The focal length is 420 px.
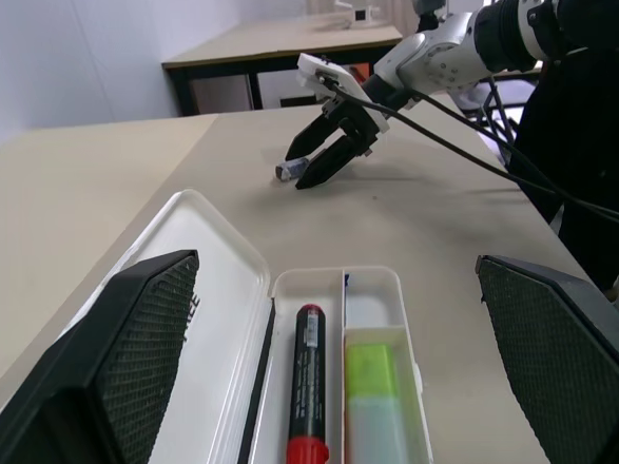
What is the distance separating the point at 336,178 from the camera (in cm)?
47.0

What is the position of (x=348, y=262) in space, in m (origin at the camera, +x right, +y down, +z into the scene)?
(0.031, 0.024, 0.331)

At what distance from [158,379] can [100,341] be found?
0.02m

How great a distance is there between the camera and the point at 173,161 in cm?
58.2

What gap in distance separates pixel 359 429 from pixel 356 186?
286 mm

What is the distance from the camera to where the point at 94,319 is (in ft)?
0.21

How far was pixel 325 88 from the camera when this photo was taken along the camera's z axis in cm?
38.9

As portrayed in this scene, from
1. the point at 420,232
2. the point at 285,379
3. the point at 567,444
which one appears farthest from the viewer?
the point at 420,232

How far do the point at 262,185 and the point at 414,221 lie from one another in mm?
193

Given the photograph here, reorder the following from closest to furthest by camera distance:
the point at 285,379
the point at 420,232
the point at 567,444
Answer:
the point at 567,444
the point at 285,379
the point at 420,232

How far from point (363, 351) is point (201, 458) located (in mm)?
106

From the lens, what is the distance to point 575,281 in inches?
2.89

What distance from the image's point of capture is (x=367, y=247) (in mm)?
345

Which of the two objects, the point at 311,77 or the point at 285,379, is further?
the point at 311,77

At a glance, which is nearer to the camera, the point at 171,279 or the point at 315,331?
the point at 171,279

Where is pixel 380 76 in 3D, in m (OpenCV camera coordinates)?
(0.071, -0.156, 0.417)

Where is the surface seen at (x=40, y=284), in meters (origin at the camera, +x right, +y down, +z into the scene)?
(-0.237, 0.046, 0.363)

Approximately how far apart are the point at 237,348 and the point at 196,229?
0.239 ft

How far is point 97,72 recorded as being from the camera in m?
0.87

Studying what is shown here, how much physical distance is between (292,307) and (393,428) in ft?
0.37

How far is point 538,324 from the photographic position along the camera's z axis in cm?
7.5

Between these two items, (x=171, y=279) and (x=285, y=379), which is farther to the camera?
(x=285, y=379)

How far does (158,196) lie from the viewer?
1.596 ft
